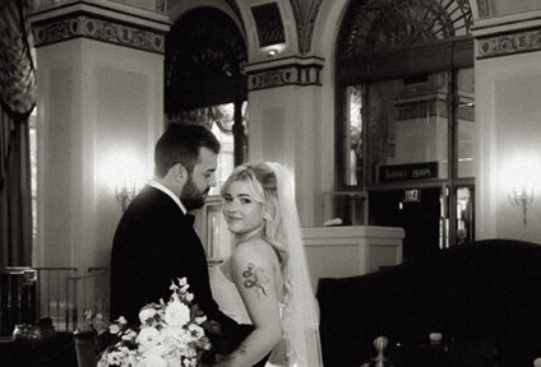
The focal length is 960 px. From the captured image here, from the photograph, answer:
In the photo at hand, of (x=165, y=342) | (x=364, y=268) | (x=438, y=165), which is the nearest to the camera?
(x=165, y=342)

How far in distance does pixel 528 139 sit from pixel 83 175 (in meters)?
5.59

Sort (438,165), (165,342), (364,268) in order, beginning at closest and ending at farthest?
1. (165,342)
2. (364,268)
3. (438,165)

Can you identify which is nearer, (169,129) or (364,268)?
(169,129)

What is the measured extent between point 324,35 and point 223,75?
2.84 m

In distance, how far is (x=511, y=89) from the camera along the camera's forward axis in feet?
40.2

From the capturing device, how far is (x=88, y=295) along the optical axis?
12.1 m

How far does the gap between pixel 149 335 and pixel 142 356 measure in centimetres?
7

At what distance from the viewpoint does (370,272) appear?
1139 cm

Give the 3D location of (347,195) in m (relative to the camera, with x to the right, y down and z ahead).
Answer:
(1.14, 0.18, 14.16)

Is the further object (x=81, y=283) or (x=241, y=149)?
(x=241, y=149)

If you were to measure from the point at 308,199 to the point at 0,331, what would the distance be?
4.69m

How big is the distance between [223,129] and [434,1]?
14.9ft

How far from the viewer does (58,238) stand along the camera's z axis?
12391mm

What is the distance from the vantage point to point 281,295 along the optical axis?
10.6 ft

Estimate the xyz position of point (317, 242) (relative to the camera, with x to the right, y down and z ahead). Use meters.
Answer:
(0.58, 0.74, 11.93)

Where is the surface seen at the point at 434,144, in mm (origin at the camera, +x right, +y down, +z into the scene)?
(2347, -561, 13720)

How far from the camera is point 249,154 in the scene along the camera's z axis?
1555 cm

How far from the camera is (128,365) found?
2.93 metres

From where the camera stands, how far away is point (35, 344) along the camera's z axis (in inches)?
458

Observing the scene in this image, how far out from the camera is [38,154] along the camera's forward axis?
12699mm

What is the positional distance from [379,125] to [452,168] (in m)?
1.41

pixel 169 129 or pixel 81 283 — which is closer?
pixel 169 129
